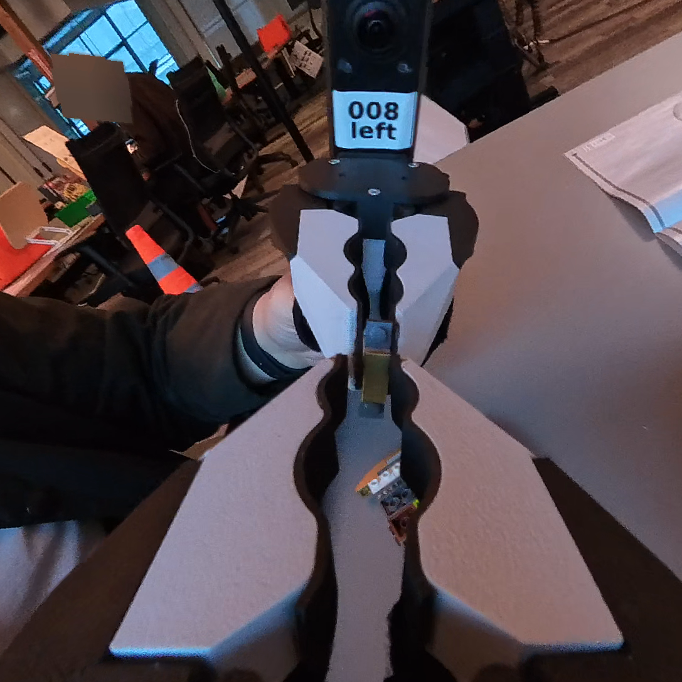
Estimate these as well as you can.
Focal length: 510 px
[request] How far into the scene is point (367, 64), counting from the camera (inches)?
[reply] 9.4 in.
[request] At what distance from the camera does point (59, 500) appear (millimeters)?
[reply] 335 mm.
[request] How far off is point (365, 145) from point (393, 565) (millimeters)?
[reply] 215 mm.
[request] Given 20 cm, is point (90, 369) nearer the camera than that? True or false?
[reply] False.
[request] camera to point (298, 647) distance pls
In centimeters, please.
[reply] 6.7 cm.
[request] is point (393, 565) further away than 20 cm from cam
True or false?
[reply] True.
